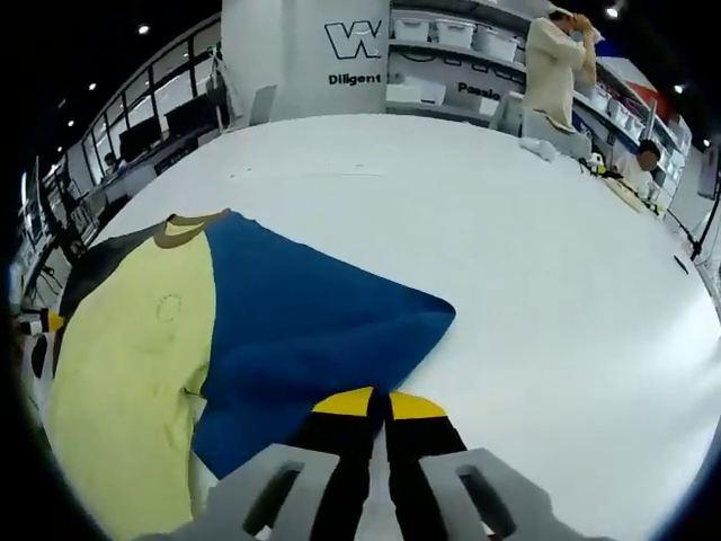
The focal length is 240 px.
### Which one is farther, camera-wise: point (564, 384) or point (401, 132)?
point (401, 132)

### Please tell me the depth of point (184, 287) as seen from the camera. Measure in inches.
6.4 inches

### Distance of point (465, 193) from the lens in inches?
11.1 inches

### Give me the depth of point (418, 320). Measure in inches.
5.6 inches

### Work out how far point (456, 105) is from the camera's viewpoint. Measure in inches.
70.1 inches

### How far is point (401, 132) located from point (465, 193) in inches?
13.5 inches

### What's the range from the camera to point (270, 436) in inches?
3.7 inches

